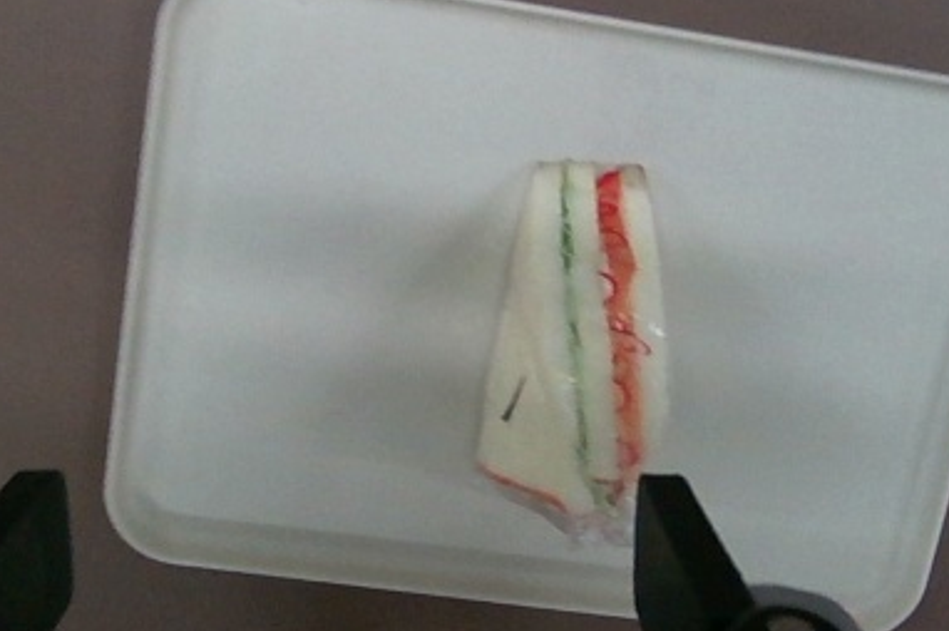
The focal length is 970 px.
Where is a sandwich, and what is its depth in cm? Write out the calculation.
Location: (575, 349)
Endpoints: (548, 515), (620, 167)
Size in the image = √((620 − 548)² + (515 − 167)²) = 355 px
Real size ≈ 15.7 cm
Depth = focal length × real size / size in the image = 970 × 15.7 / 355 = 42.9 cm
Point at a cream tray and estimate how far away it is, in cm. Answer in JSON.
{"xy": [304, 264], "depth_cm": 41.1}
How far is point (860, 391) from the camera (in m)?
0.43
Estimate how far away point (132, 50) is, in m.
0.40
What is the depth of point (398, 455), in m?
0.43
